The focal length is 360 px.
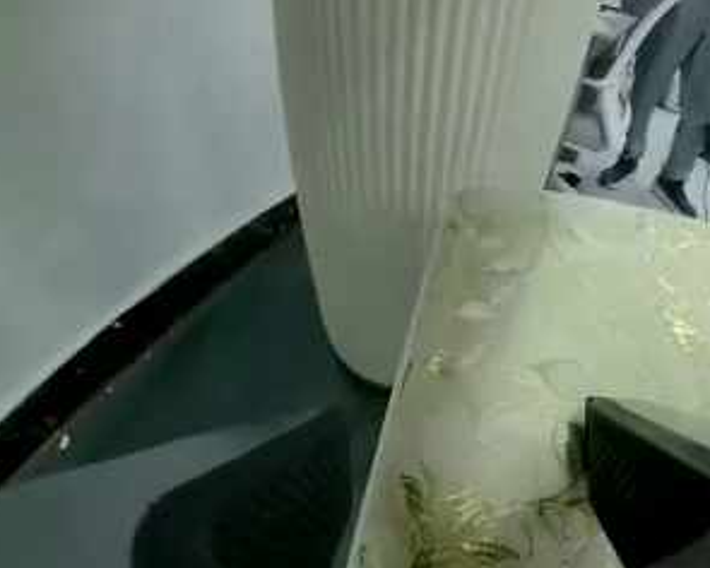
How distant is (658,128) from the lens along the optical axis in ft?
5.120

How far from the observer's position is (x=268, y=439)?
76 millimetres

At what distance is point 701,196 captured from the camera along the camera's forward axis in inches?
50.97

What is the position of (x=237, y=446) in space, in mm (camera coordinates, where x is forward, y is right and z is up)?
(72, -24, -32)

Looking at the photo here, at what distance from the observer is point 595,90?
0.731 meters

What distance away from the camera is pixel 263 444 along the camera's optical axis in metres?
0.074

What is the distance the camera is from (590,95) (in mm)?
751

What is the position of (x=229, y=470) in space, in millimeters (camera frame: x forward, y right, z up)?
(65, -23, -33)

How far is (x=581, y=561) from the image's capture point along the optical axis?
75mm

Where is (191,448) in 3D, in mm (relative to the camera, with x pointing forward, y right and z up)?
(72, -33, -32)

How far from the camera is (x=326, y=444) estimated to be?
85 mm

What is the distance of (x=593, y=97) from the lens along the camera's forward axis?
2.472ft
